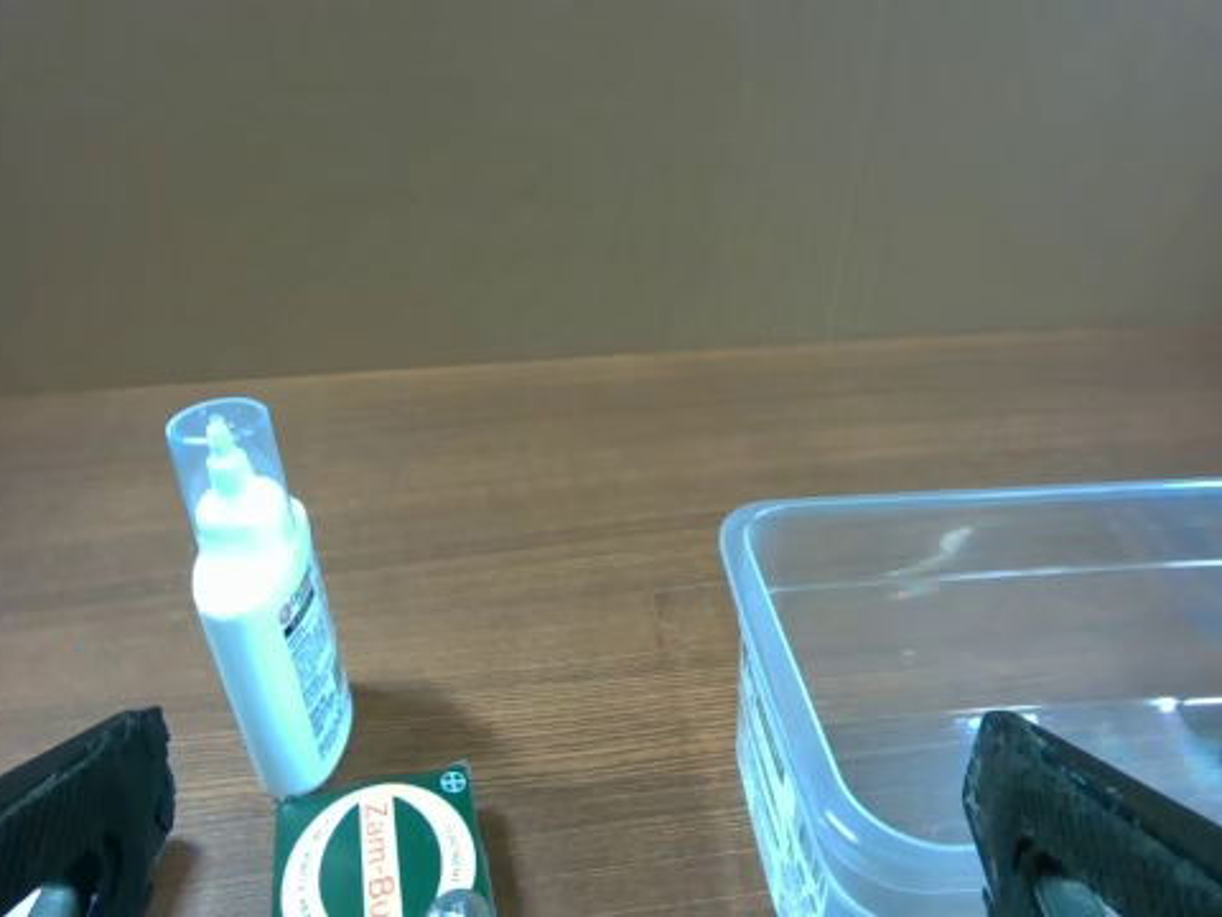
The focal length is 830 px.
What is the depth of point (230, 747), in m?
0.313
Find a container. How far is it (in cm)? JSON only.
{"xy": [1090, 607], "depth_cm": 30.2}
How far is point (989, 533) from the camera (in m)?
0.276
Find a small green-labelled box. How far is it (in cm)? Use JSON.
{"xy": [378, 852], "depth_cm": 24.1}
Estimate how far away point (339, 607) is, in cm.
38.4
